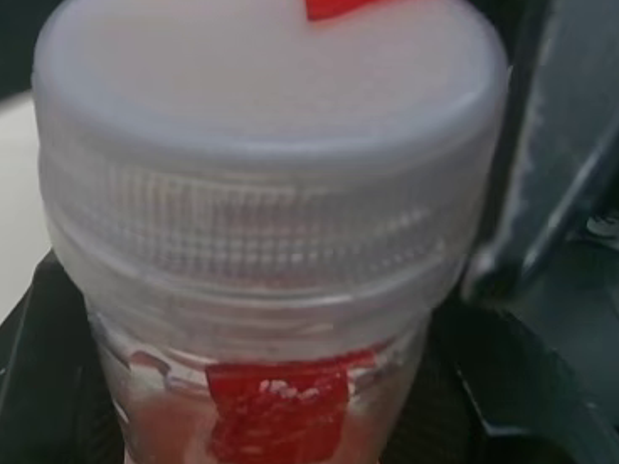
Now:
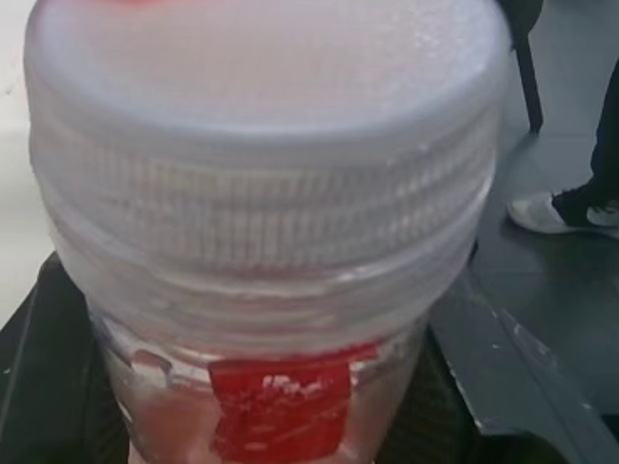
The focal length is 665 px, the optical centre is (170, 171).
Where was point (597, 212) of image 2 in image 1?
[598, 222]
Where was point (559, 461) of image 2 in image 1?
on the gripper
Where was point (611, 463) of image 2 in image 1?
on the gripper
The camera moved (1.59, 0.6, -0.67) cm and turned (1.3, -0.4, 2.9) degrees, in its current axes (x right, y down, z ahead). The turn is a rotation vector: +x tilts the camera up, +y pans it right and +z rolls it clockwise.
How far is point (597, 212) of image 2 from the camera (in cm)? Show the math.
Match in image 1: (598, 222)
Lens distortion: too large to triangulate
Depth by eye ~ 129.8 cm
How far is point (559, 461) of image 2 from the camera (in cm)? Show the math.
Match in image 1: it moves with the camera, so can't triangulate
Depth by eye ~ 5.4 cm
